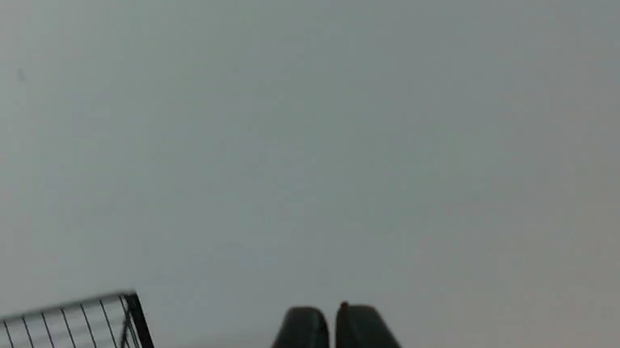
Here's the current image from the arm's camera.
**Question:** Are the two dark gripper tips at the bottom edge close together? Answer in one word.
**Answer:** Yes

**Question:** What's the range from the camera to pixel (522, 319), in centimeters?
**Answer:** 59.9

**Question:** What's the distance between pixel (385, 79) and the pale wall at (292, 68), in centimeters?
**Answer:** 7.0

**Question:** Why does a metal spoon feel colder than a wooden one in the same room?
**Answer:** Metal conducts heat away from your hand faster than wood does.

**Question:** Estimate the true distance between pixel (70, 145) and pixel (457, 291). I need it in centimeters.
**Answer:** 32.7

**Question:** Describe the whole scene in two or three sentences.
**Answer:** Most of the view is a plain, pale grey surface that looks like a wall, with a slight pinkish tint toward the lower right. A dark wire object with thin bars, like part of a rack or basket, shows in the bottom left corner. Two dark gripper fingertips poke up side by side at the bottom edge.

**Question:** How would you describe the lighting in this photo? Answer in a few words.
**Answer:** Dim and flat.

